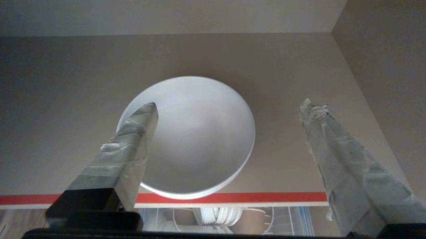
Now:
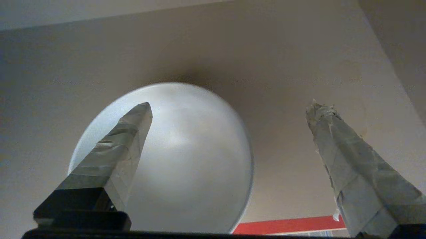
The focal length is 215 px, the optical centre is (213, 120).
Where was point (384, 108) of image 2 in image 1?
[356, 120]
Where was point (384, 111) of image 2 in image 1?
[356, 122]
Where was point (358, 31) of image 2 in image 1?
[338, 65]
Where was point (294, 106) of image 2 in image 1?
[286, 113]
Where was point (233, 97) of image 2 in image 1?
hidden
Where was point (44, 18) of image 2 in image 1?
[90, 30]
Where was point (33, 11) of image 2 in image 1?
[84, 24]
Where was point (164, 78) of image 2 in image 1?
hidden
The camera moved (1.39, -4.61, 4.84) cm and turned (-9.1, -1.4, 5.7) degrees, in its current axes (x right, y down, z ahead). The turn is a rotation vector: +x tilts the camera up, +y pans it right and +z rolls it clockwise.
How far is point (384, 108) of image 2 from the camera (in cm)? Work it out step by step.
Same point in image 1: (356, 120)
Lens distortion: small
Corrected for the turn = (356, 120) rotated by (9.1, 1.4, -5.7) degrees = (364, 70)
Parallax in y = 70 - 108 = -38 px
Pixels from centre = 70 - 120 = -50 px
Depth = (focal length * move down - pixels from centre * move ahead) / parallax = (215 * (-4.61) - (-50) * 4.84) / (-38) = (-991.15 - (-242)) / (-38) = -749.15 / (-38) = 19.7 cm
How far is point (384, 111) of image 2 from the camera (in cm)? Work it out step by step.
Same point in image 1: (356, 122)
Lens distortion: small
Corrected for the turn = (356, 122) rotated by (9.1, 1.4, -5.7) degrees = (364, 72)
Parallax in y = 72 - 111 = -39 px
Pixels from centre = 72 - 120 = -48 px
Depth = (focal length * move down - pixels from centre * move ahead) / parallax = (215 * (-4.61) - (-48) * 4.84) / (-39) = (-991.15 - (-232.32)) / (-39) = -758.83 / (-39) = 19.5 cm
